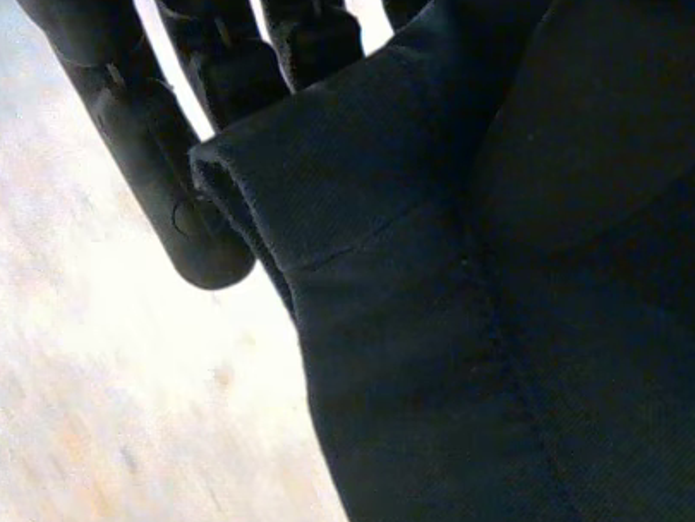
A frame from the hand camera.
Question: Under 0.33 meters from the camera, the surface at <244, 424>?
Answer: no

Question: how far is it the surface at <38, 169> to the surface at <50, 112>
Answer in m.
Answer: around 0.066 meters

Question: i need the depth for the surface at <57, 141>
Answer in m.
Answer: around 0.670 meters

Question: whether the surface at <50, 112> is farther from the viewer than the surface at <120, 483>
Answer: yes

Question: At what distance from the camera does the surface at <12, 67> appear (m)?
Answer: around 0.715 meters

